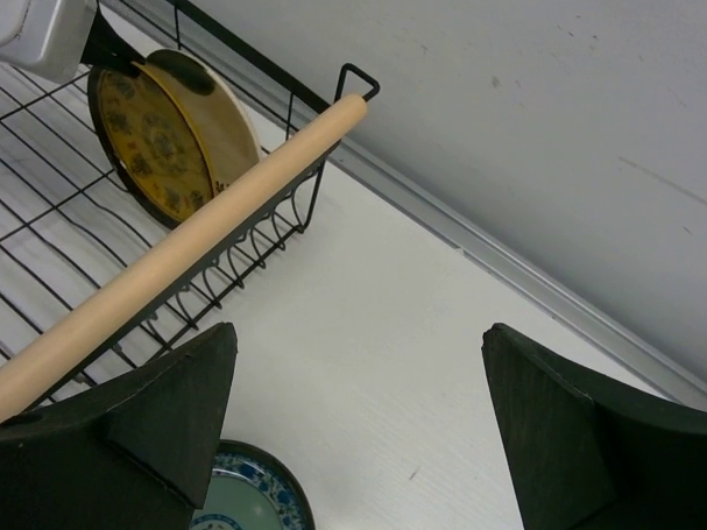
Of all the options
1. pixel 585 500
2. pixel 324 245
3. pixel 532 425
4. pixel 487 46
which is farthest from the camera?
pixel 324 245

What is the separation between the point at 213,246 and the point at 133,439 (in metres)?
0.17

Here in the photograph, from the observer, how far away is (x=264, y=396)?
38.6 cm

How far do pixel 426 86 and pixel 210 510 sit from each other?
42.7cm

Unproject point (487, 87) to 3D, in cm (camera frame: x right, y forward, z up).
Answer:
(12.7, 43.1, 16.9)

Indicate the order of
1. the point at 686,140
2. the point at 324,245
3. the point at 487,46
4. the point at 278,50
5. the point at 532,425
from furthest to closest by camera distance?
the point at 278,50, the point at 324,245, the point at 487,46, the point at 686,140, the point at 532,425

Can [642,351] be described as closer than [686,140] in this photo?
No

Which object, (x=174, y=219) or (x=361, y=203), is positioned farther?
(x=361, y=203)

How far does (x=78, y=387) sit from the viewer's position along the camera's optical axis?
1.198 ft

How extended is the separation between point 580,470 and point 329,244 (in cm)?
39.4

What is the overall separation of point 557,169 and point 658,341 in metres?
0.24

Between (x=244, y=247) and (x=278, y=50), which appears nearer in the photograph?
(x=244, y=247)

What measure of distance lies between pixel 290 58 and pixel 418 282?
0.31 meters

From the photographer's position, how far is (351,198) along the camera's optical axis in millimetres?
498

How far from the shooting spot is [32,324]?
378 millimetres

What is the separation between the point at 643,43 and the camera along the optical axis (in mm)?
335

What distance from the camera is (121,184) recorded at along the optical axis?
0.46 meters

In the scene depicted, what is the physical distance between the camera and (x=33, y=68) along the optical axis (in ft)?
0.61

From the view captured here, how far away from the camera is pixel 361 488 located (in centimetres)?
36.3

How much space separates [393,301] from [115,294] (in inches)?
11.03

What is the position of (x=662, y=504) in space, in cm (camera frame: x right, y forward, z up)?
(4.2, 6.1, -3.3)

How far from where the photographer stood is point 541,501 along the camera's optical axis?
0.10 meters

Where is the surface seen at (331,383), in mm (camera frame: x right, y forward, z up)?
(-19, 399, -103)
